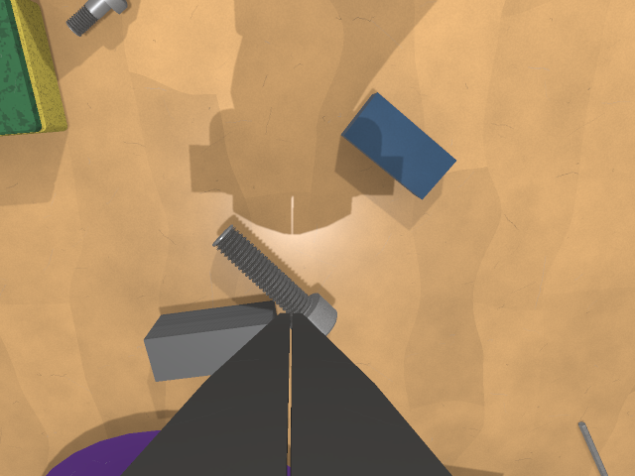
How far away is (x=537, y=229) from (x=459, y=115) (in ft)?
0.26

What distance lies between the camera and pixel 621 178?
215 millimetres

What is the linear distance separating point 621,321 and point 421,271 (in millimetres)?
126

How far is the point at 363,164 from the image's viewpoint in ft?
0.67

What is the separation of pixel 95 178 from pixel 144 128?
3.9cm

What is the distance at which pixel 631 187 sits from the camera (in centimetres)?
21.6

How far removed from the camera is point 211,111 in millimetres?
192

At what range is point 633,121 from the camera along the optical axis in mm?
206

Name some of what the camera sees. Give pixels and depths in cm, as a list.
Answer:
- bolt (275,281): 20.0 cm
- block (202,338): 19.7 cm

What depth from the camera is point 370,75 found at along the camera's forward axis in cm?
19.2

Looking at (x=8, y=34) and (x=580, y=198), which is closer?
(x=8, y=34)

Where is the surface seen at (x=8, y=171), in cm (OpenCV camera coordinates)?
(-16.5, -3.6, 19.3)

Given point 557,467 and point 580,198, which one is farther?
point 557,467

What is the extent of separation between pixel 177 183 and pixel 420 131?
12.7 cm

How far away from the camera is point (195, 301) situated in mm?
221

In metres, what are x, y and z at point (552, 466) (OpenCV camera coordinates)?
(0.157, 0.154, 0.269)

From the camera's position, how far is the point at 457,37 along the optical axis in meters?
0.19
